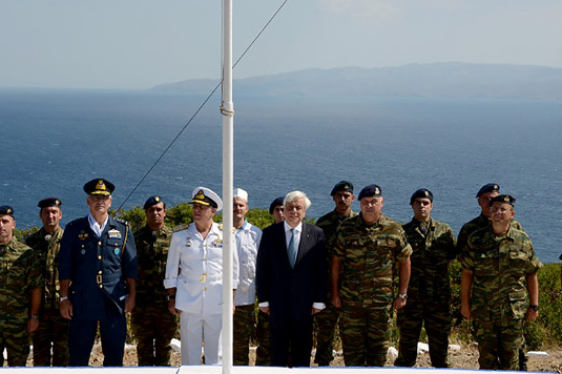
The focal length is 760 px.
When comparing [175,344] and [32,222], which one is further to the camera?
[32,222]

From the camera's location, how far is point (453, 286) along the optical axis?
36.2 feet

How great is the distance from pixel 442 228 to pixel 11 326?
172 inches

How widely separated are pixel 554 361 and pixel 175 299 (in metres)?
4.97

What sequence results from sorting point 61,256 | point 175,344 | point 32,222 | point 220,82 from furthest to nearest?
point 32,222 > point 175,344 > point 61,256 > point 220,82

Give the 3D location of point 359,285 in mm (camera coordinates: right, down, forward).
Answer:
(728, 911, 7126)

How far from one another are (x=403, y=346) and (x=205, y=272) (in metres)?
2.43

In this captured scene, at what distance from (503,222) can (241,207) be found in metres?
2.40

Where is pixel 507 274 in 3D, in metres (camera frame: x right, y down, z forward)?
(2.03, 0.78, 6.94)

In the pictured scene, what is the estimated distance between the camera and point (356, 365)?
286 inches

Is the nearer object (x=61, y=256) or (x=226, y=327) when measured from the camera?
(x=226, y=327)

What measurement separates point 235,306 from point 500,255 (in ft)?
8.22

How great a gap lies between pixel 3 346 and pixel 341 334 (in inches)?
125

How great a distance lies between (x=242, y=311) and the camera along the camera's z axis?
7.55 metres

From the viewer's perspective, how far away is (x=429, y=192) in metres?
8.08

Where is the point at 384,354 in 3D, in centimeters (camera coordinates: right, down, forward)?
(97, 156, 718)

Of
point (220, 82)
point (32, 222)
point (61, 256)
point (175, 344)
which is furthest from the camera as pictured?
point (32, 222)

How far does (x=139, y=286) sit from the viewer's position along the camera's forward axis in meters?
7.72

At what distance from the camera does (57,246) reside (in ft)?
24.2

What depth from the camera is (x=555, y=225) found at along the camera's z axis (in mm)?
45431

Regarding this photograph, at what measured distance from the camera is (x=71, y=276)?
685 centimetres

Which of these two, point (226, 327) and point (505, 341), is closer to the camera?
point (226, 327)

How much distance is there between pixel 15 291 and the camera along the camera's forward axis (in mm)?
6895
